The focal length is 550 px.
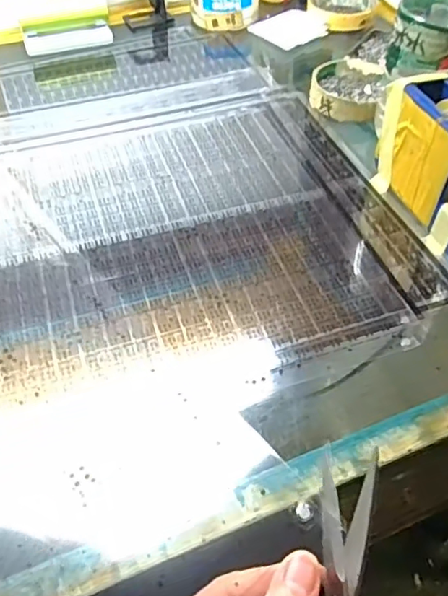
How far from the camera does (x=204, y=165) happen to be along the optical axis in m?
0.485

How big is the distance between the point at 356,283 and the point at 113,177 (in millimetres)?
226

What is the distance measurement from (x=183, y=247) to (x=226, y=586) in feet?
0.786

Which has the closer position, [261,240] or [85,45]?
[261,240]

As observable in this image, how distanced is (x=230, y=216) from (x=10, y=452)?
0.237 meters

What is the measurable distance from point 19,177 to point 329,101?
0.298 m

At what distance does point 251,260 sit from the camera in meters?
0.405

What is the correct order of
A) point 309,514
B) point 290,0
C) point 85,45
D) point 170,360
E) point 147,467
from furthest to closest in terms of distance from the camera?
point 290,0 → point 85,45 → point 170,360 → point 147,467 → point 309,514

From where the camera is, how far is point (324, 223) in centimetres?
43.3

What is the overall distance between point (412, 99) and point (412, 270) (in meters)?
0.127

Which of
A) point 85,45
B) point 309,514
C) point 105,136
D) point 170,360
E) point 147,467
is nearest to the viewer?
point 309,514

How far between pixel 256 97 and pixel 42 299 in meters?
0.315

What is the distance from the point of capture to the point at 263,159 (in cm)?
49.2

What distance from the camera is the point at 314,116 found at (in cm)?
54.4

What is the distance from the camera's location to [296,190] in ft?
1.512

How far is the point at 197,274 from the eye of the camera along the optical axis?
0.397 metres

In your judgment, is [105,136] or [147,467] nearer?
[147,467]

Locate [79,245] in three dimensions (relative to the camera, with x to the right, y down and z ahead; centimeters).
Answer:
(-10.9, -3.9, 41.5)

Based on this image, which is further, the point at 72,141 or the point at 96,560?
the point at 72,141

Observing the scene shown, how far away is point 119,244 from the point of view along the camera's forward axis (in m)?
0.417

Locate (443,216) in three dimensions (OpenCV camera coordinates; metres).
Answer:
(0.160, -0.060, 0.404)

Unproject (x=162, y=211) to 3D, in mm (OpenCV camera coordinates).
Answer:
(-49, -70, 443)

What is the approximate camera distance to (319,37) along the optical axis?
2.171 feet
